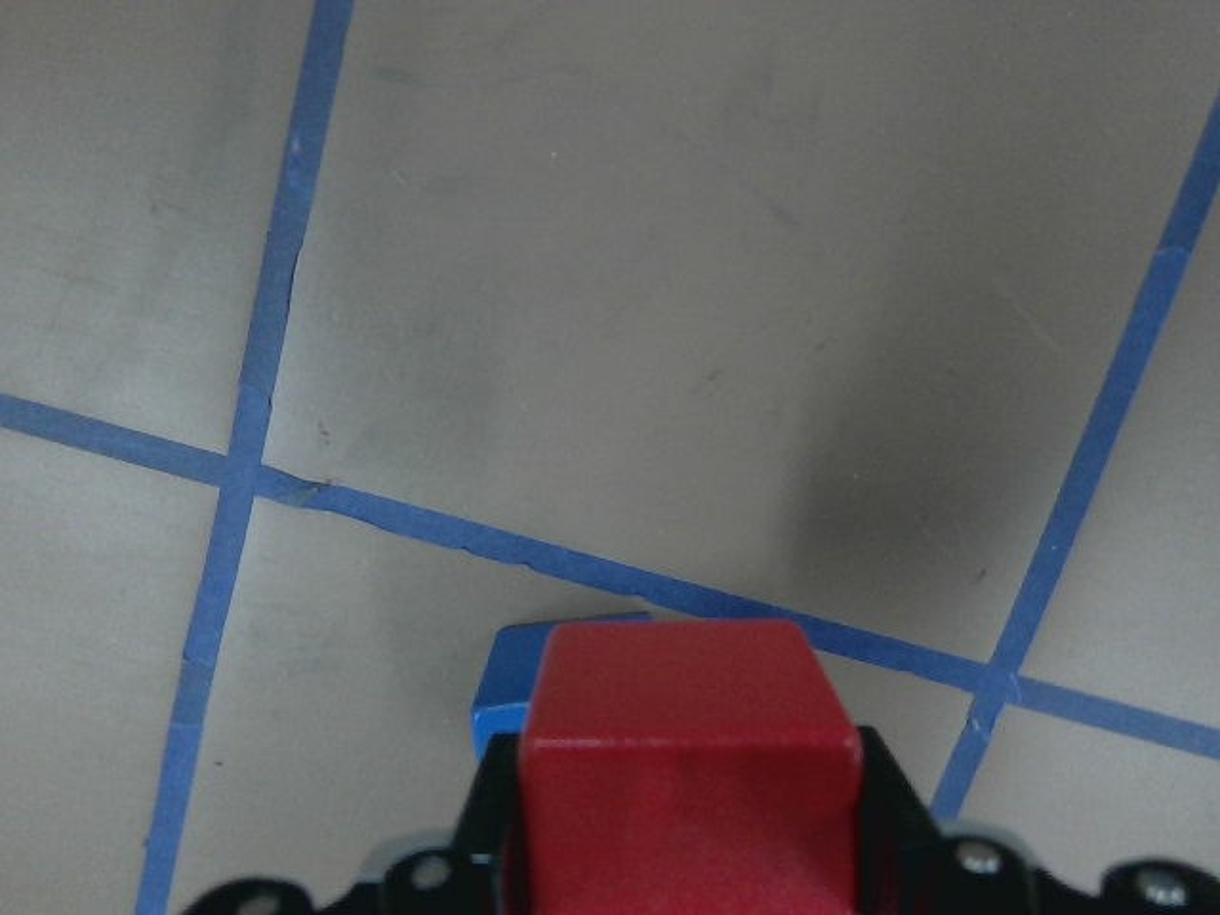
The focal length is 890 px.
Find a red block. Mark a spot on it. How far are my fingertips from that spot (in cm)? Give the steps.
Where the fingertips would meet: at (679, 776), depth: about 16.0 cm
Red block: at (692, 757), depth: about 12.8 cm
Ahead = object depth - fingertip depth = 12.8 - 16.0 = -3.2 cm
Right of the fingertips: about 0.0 cm
Down from the fingertips: about -1.4 cm
Straight-line distance = sqrt(ahead^2 + right^2 + down^2) = sqrt((-3.2)^2 + 0.0^2 + (-1.4)^2) = 3.5 cm
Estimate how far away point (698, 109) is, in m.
0.237
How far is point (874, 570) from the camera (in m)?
0.265
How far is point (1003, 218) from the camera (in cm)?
24.3
